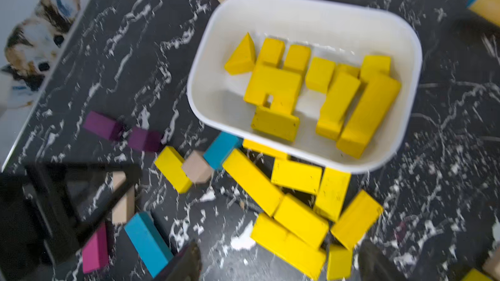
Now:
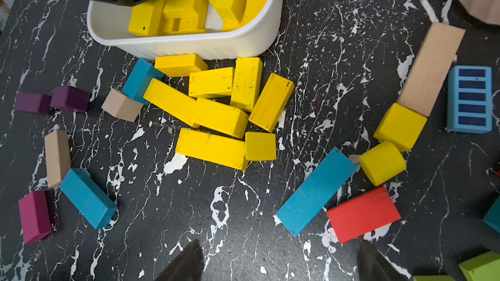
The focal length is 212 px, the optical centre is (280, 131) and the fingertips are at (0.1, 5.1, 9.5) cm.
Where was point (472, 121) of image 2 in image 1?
out of view
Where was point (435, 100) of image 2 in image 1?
out of view
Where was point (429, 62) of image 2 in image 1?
out of view
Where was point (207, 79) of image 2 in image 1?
[292, 173]
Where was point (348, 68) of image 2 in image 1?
[440, 207]
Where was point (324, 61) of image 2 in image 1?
[416, 190]
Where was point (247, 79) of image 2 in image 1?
[336, 189]
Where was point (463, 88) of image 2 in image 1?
out of view
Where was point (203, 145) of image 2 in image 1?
[279, 241]
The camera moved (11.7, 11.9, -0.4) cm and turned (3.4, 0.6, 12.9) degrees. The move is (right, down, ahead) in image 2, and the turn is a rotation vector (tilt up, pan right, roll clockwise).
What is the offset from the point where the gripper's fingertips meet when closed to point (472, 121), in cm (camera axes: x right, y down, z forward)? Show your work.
Same point in image 1: out of view, so can't triangulate
Estimated depth ~ 19.1 cm
Right of the camera = (x - centre x) * depth / focal length = (472 - 280) * 19.1 / 212 = 17.3 cm
Down from the camera = (y - centre y) * depth / focal length = (121 - 131) * 19.1 / 212 = -0.9 cm
Offset = (right, down, depth) - fingertips = (17.3, -0.9, 19.1) - (0.1, 5.1, 9.5) = (17.2, -6.0, 9.6) cm
Is that point where the fingertips would close? no
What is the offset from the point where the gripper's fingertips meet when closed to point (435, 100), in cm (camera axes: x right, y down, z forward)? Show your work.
Same point in image 1: out of view, so can't triangulate
Estimated depth ~ 20.1 cm
Right of the camera = (x - centre x) * depth / focal length = (435 - 280) * 20.1 / 212 = 14.7 cm
Down from the camera = (y - centre y) * depth / focal length = (100 - 131) * 20.1 / 212 = -2.9 cm
Offset = (right, down, depth) - fingertips = (14.7, -2.9, 20.1) - (0.1, 5.1, 9.5) = (14.6, -8.0, 10.6) cm
Is that point where the fingertips would close? no
